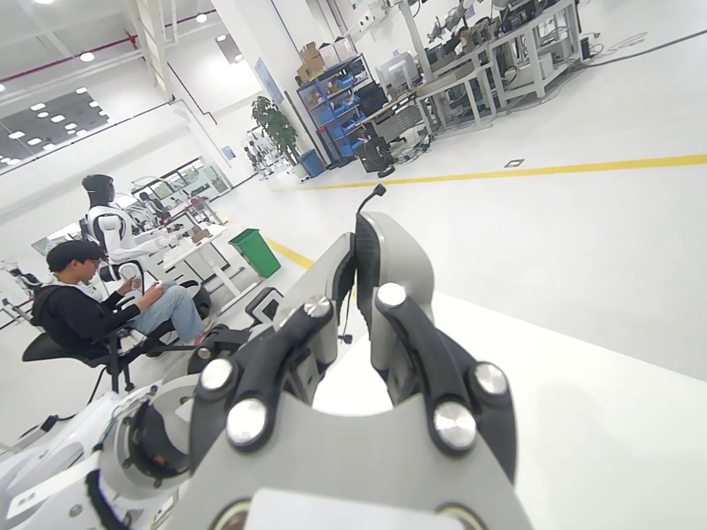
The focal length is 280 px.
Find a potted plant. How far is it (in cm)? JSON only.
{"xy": [269, 117], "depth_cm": 537.7}
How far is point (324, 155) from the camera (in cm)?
559.1
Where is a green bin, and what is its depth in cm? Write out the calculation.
Position in the image: (249, 243)
Edges: (240, 233), (276, 270)
Size in pixels = sqrt((276 - 240)^2 + (270 - 233)^2) = 52 px
Real size ≈ 48.8 cm
Distance = focal length * real size / size in pixels = 280 * 48.8 / 52 = 262.8 cm
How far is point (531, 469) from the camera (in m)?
0.27
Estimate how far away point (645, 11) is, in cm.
372.3
